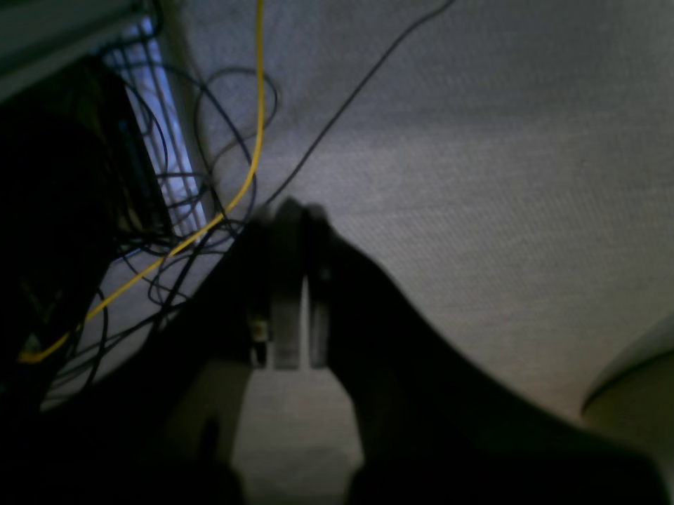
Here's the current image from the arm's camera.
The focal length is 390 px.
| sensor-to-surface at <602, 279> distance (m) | 0.995 |
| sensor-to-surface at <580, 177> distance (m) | 0.794 |
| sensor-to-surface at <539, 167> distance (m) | 0.762 |
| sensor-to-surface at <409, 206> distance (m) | 0.763 |
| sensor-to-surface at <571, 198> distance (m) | 0.822 |
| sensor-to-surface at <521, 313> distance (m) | 1.019 |
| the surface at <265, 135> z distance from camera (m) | 0.622 |
